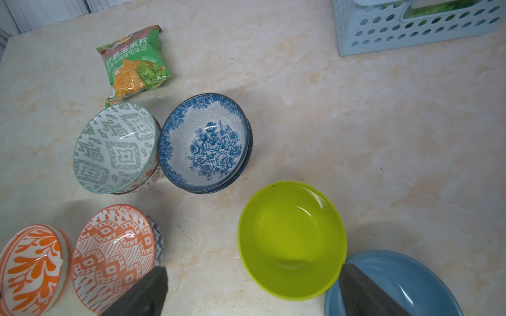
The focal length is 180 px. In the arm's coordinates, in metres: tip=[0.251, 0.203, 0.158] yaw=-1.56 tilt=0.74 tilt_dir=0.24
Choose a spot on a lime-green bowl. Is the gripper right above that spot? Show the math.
Lime-green bowl: pixel (291, 240)
Spot straight below the gripper: (273, 236)
Offset right in the image ≈ 0.022 m
Offset up in the image ≈ -0.004 m
Image right, in the arm's axes = (cos(yaw), sin(yaw)) = (cos(-1.56), sin(-1.56)) = (0.011, -1.000)
Image up, in the arm's axes = (-sin(yaw), cos(yaw)) = (1.000, 0.011)
Move = offset right × image right + offset up × image up = 0.022 × (0.011, -1.000) + (-0.004) × (1.000, 0.011) = (-0.004, -0.022) m
New position = tip + move = (0.251, 0.203) + (-0.004, -0.022) = (0.247, 0.181) m
Length of the move = √((-0.004)² + (-0.022)²) = 0.022 m
Lined up (within 0.02 m)? 0.022 ≥ 0.02, so no
